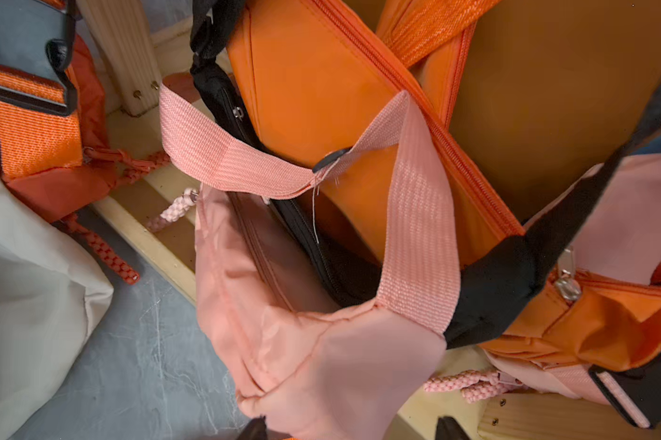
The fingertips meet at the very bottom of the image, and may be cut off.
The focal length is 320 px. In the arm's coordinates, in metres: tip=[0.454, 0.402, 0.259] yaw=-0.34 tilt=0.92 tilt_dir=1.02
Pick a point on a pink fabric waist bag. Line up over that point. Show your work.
Pink fabric waist bag: at (325, 360)
Where the gripper would land: (325, 427)
Gap right in the image ~ -0.004 m
Gap up in the image ~ 0.023 m
Image right, in the arm's axes = (cos(yaw), sin(yaw)) = (cos(-0.34), sin(-0.34)) = (0.943, -0.333)
Image up, in the arm's axes = (-sin(yaw), cos(yaw)) = (0.333, 0.943)
Move = gap right * image right + gap up * image up = -0.004 * (0.943, -0.333) + 0.023 * (0.333, 0.943) = (0.004, 0.023) m
New position = tip + move = (0.454, 0.402) + (0.004, 0.023) = (0.458, 0.425) m
Distance to move = sqrt(0.004**2 + 0.023**2) = 0.023 m
Lined up before moving (within 0.02 m)? 0.023 >= 0.02, so no
